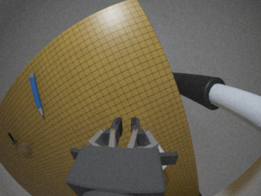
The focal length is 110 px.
Give me the depth of the block located at (24, 147). I need it in cm. Roughly is fine. Number only.
Answer: 25
How far away from the viewer does the marker located at (35, 93) sit? I need it in cm. Roughly is fine. Number only.
Answer: 22
Report the point-to-point distance between the block located at (24, 147) and the marker located at (35, 93). I need it in cm. Roughly is fine. Number only.
Answer: 22
Give me the direct distance from the surface at (200, 173) to the surface at (155, 84). I need it in cm. Roughly is fine. Number only.
Answer: 250
Depth-wise, which is further back, the surface at (80, 23) or the surface at (181, 125)?
Answer: surface at (181, 125)
Find the distance between the surface at (155, 84) and the camera. I need it in cm. Roughly is fine. Number only.
Answer: 25
